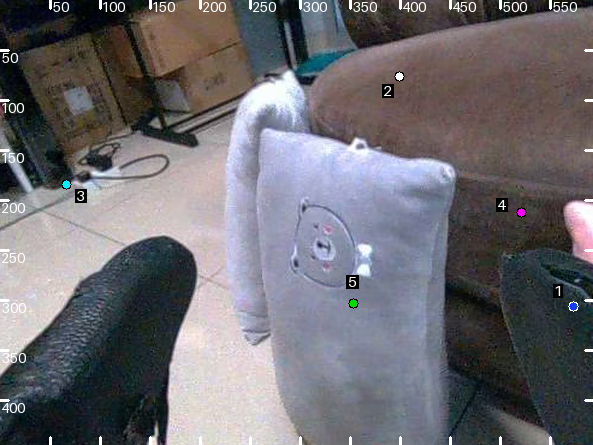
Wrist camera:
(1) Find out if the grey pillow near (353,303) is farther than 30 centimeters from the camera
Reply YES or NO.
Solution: YES
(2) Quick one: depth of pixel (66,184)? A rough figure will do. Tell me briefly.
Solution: Roughly 173 centimeters.
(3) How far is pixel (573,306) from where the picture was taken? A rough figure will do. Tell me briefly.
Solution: It's 7 centimeters away.
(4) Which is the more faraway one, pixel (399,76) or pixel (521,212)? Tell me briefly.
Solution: Pixel (399,76), I'd say.
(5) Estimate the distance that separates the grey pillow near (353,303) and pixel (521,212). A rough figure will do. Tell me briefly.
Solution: About 17 centimeters apart.
